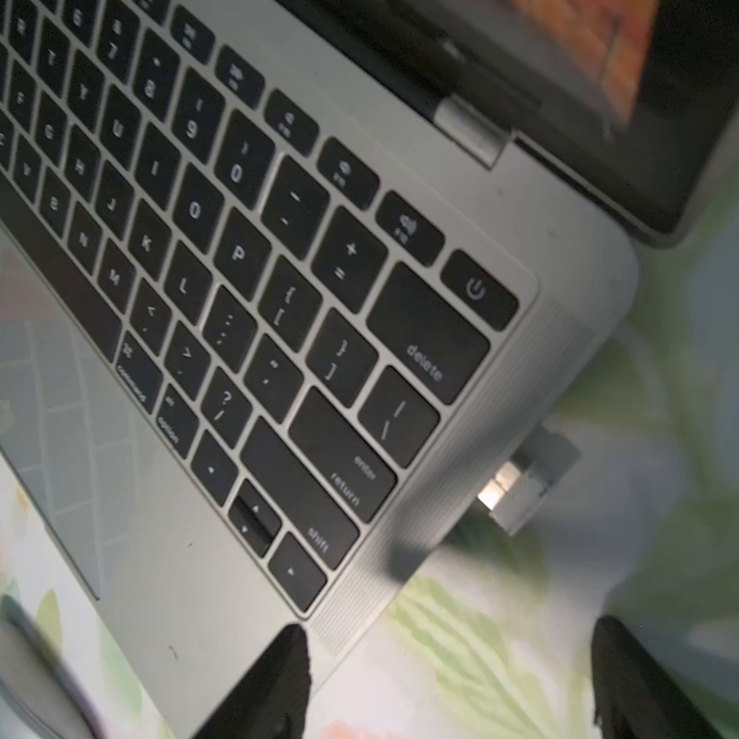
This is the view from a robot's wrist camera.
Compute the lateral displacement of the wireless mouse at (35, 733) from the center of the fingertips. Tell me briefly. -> 19.3 cm left or so.
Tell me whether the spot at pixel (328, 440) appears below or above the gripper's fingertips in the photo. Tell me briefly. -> The spot at pixel (328, 440) appears above the gripper's fingertips in the photo.
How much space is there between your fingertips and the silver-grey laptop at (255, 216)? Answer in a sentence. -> It's 10.1 cm.
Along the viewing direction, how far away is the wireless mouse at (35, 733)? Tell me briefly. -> 21.5 cm or so.
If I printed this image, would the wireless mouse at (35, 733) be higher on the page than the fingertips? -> No.
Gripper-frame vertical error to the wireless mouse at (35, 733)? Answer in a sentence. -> That's 14.9 cm down, gripper frame.
